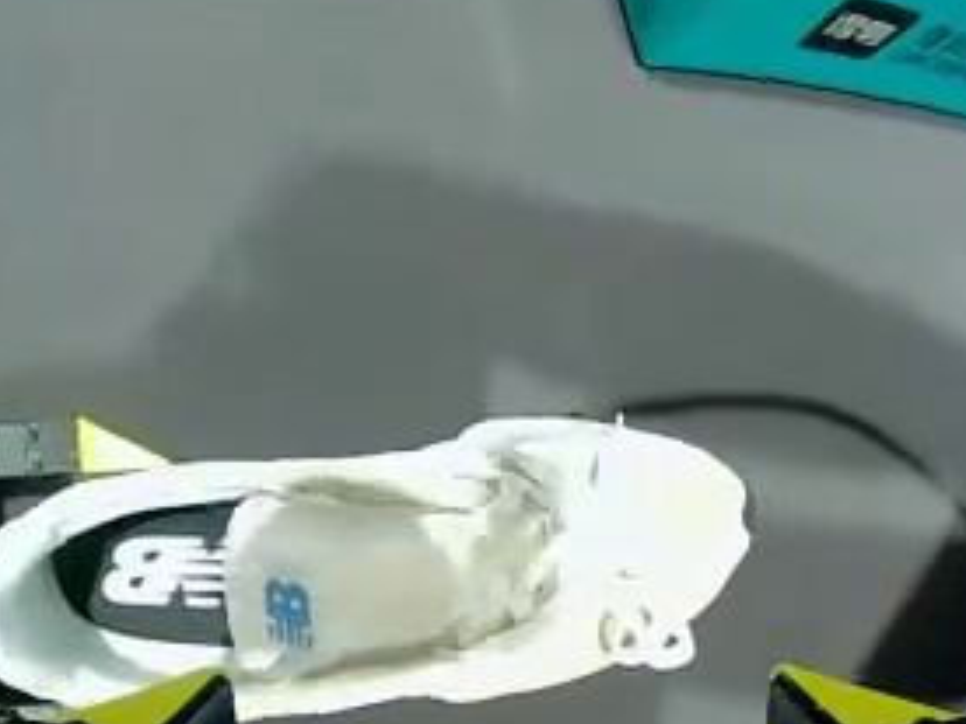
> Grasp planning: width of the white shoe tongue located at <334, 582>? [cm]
4.9 cm
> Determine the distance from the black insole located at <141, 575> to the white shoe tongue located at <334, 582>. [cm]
8.1 cm
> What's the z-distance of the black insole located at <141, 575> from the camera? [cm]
24.1 cm
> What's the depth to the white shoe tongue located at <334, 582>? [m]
0.221 m
